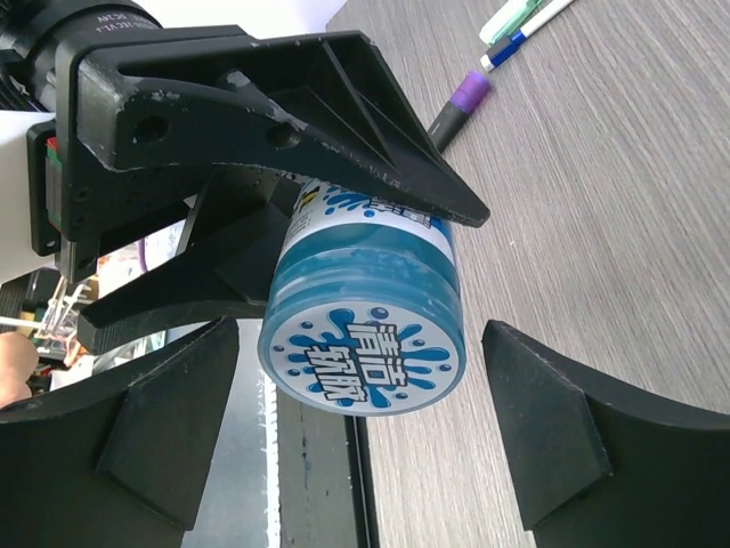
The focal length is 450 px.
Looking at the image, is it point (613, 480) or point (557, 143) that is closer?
point (613, 480)

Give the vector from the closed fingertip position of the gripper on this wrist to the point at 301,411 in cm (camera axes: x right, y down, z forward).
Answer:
(-6.5, 12.5, 31.3)

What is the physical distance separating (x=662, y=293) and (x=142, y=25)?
0.940 feet

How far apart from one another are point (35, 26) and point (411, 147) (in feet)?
0.403

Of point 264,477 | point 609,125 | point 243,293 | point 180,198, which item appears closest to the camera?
point 180,198

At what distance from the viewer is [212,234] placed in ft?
0.622

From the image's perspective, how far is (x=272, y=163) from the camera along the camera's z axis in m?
0.120

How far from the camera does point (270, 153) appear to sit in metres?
0.118

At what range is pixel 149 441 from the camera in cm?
8.9

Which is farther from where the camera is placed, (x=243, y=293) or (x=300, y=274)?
(x=243, y=293)

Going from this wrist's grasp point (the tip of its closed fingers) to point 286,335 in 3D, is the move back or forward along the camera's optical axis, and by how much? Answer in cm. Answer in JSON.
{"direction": "back", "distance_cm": 2.9}

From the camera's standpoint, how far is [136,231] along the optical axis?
0.165 metres

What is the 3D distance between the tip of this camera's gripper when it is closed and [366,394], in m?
0.023

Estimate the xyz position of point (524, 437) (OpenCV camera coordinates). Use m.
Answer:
(0.039, 0.041, 0.110)

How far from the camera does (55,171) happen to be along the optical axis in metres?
0.108

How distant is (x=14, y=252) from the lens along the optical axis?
127 mm

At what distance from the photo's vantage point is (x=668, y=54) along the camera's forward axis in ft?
0.947

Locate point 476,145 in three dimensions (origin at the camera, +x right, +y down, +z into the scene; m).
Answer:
(0.095, -0.112, 0.389)

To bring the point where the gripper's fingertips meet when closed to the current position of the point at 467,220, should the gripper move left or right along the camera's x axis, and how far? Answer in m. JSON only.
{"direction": "right", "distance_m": 0.037}

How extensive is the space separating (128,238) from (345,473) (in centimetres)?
31.2

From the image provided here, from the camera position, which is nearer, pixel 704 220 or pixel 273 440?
pixel 704 220

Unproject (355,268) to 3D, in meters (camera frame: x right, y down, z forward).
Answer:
(-0.003, -0.001, 0.119)

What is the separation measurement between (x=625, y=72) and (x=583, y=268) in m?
0.141

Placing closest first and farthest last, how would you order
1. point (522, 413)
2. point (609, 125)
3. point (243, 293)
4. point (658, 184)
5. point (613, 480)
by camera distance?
point (613, 480)
point (522, 413)
point (243, 293)
point (658, 184)
point (609, 125)

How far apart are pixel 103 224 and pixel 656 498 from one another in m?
0.144

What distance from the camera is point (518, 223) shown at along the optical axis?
33.9 cm

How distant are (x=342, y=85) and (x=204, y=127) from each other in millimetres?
56
